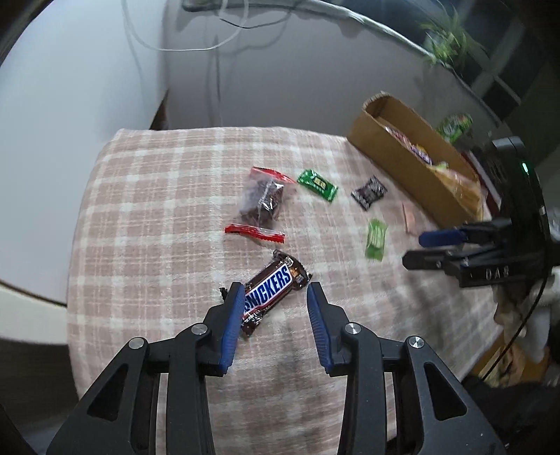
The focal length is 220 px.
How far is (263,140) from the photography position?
253mm

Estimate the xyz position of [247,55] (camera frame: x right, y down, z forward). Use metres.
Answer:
(-0.079, -0.486, 0.439)

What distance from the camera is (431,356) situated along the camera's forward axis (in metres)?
0.053

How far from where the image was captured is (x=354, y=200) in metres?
0.245

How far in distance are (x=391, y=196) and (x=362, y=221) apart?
7.8 cm

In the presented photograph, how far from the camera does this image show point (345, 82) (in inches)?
21.30

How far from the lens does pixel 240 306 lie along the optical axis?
101mm

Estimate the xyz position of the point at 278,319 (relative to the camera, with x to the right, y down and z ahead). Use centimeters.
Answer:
(0.2, 7.3, 17.1)

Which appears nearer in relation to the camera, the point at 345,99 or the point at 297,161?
the point at 297,161

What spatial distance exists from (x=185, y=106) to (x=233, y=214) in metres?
0.577

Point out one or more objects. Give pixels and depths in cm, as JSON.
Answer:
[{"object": "light green candy", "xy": [375, 240], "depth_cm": 22.2}, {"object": "checked pink cloth", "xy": [168, 217], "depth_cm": 18.8}, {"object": "cardboard box", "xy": [392, 158], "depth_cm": 25.5}]

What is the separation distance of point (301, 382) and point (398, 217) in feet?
0.746

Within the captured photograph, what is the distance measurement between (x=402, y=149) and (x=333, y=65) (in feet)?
1.528

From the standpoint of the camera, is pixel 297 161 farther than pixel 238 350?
Yes

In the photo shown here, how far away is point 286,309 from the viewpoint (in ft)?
0.580

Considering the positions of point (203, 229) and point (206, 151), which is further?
point (206, 151)

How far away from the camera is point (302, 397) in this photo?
0.144m

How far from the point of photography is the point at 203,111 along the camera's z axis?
593 mm
